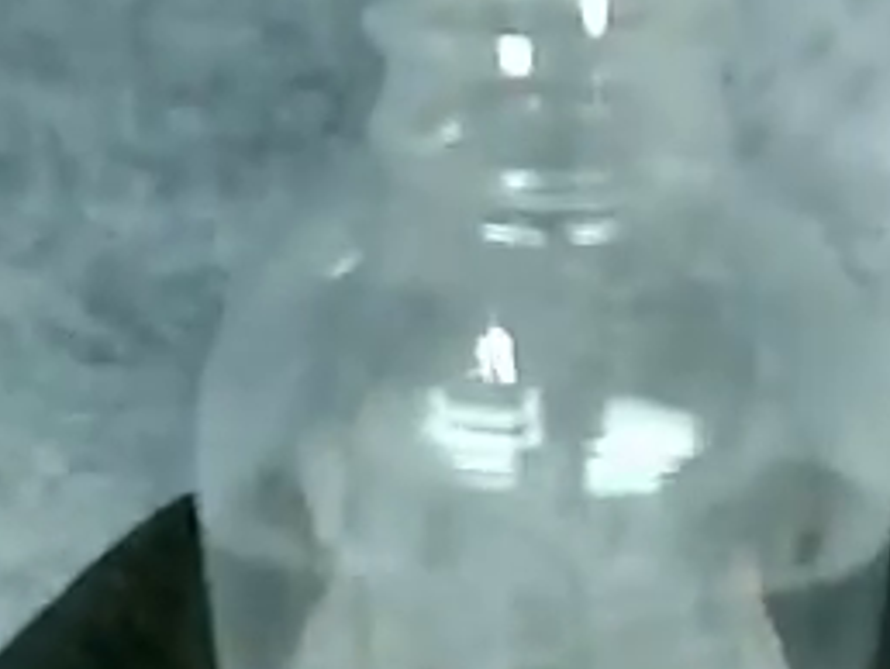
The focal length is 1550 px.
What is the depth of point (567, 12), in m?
0.10
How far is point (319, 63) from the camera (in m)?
0.10
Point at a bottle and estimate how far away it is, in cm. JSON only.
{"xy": [564, 260], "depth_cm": 10.2}
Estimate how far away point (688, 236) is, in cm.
10.1
